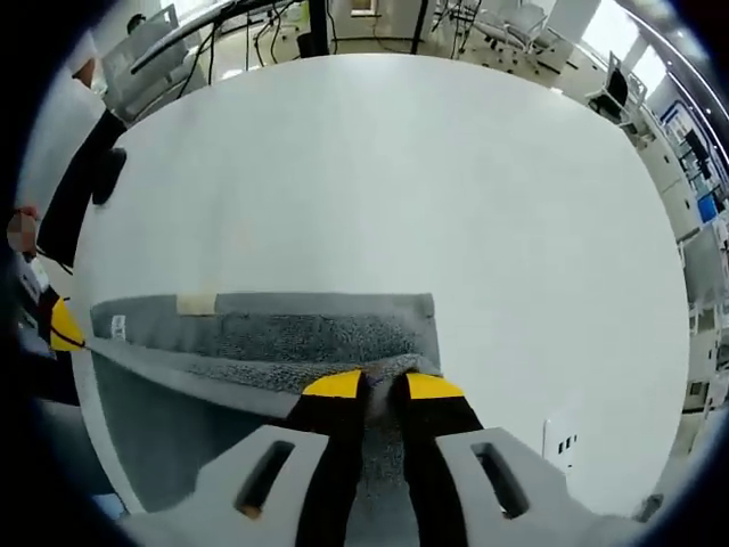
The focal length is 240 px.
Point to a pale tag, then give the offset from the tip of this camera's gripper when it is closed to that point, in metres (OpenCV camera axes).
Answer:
[197, 303], offset (-0.136, -0.029, 0.006)

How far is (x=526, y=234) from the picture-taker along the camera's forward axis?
16.5 cm

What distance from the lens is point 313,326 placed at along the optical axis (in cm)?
13.5

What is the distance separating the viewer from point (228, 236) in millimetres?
150

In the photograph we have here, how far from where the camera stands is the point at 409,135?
185mm

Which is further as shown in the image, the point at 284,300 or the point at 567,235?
the point at 567,235

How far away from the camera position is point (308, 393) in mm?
82

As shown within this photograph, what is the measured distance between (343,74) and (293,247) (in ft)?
0.72

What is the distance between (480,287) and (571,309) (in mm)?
96

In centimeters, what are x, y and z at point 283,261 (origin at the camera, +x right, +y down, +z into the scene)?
(-6.0, -0.3, 14.8)

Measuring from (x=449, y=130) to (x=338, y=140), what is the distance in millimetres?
102

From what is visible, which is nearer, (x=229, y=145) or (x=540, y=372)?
(x=540, y=372)

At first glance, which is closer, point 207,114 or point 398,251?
point 398,251

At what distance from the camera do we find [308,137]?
0.18 m

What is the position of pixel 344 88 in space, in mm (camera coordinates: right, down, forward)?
(-33, -189, 203)

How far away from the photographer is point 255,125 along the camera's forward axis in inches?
7.21

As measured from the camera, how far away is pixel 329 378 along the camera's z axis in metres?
0.09

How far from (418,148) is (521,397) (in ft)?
0.69
